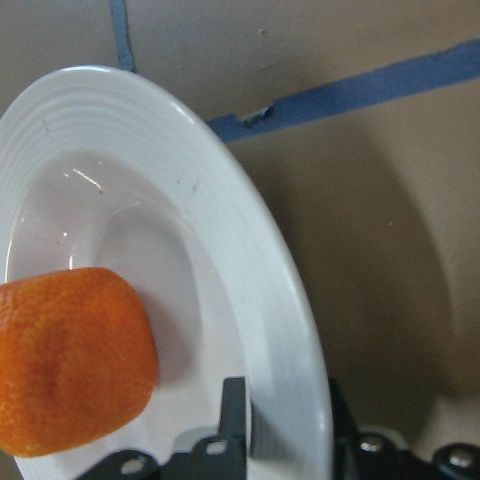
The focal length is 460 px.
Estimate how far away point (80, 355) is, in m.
0.163
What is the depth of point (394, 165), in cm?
13.4
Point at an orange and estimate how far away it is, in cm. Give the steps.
Position in the image: (60, 360)
Endpoints: (37, 276), (79, 444)
Size in pixels = √((79 - 37)² + (444 - 276)²) = 173 px
Physical size ≈ 6.3 cm
Depth = focal length · physical size / size in pixels = 460 · 6.3 / 173 = 16.8 cm
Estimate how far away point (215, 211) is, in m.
0.123
